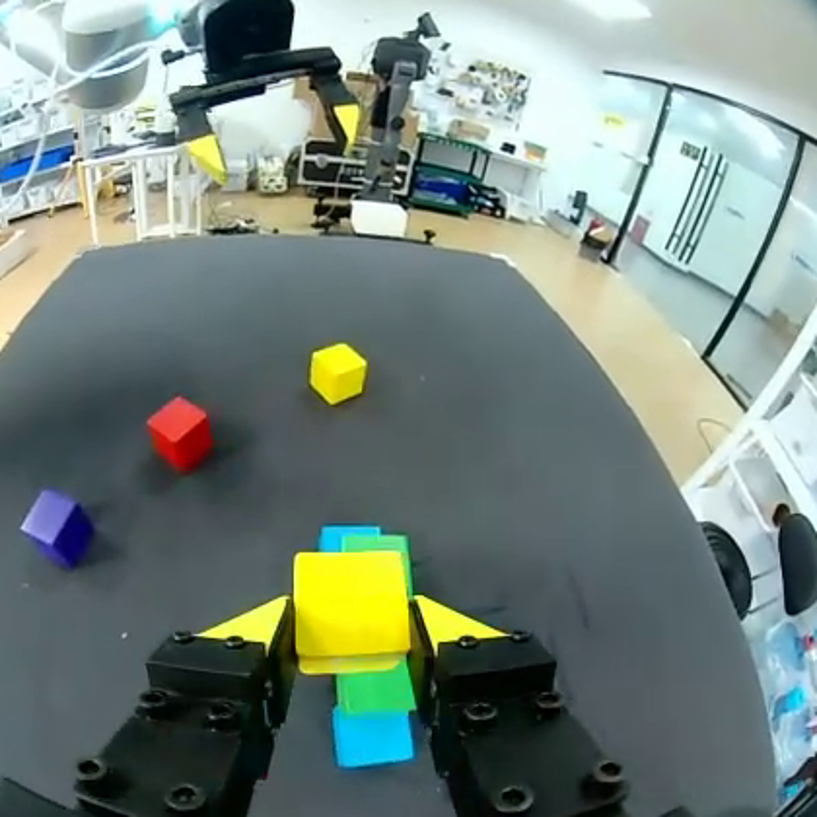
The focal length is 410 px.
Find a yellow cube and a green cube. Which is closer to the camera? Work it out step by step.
Yellow cube: pixel (339, 370), depth ≈ 29.4 cm
Green cube: pixel (382, 691), depth ≈ 14.4 cm
Depths: 14.4 < 29.4
Closer to the camera: green cube
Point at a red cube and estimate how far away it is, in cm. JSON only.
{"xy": [179, 428], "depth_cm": 23.6}
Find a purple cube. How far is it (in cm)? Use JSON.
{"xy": [63, 530], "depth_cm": 17.8}
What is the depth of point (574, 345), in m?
0.437
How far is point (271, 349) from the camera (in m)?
0.344
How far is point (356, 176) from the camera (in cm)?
293.6
